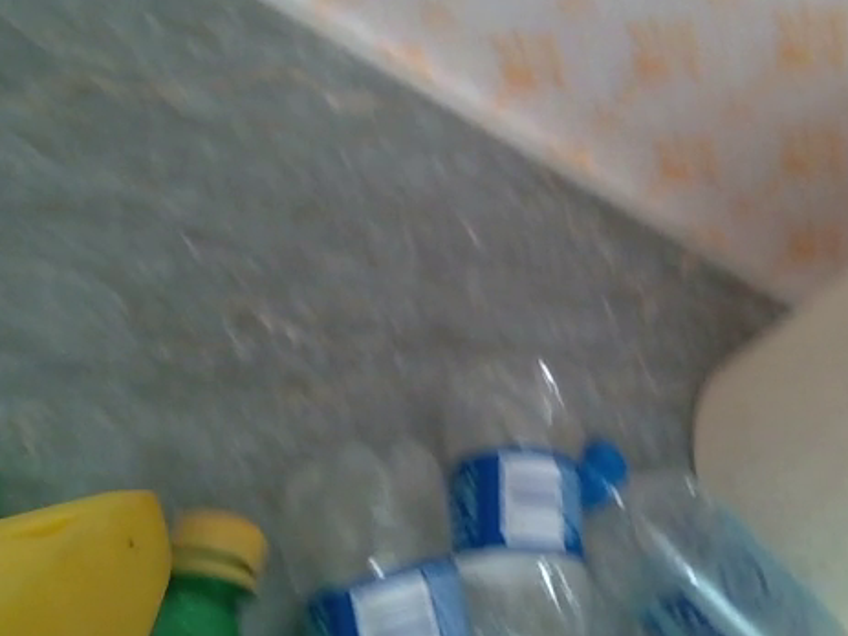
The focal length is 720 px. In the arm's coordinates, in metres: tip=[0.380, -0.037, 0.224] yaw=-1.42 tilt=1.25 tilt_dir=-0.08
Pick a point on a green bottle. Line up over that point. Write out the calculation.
Green bottle: pixel (200, 631)
Spot straight below the gripper: below the picture
Gap right in the picture ≈ -0.003 m
Gap up in the picture ≈ 0.021 m
Picture right, in the arm's axes = (cos(yaw), sin(yaw)) = (cos(-1.42), sin(-1.42)) = (0.150, -0.989)
Picture up, in the arm's axes = (-sin(yaw), cos(yaw)) = (0.989, 0.150)
Move = gap right × picture right + gap up × picture up = -0.003 × (0.150, -0.989) + 0.021 × (0.989, 0.150) = (0.020, 0.006) m
Goal = tip + move = (0.380, -0.037) + (0.020, 0.006) = (0.400, -0.031) m
Length of the move = √(0.020² + 0.006²) = 0.021 m
Lined up to begin with (within 0.02 m)? 0.021 ≥ 0.02, so no
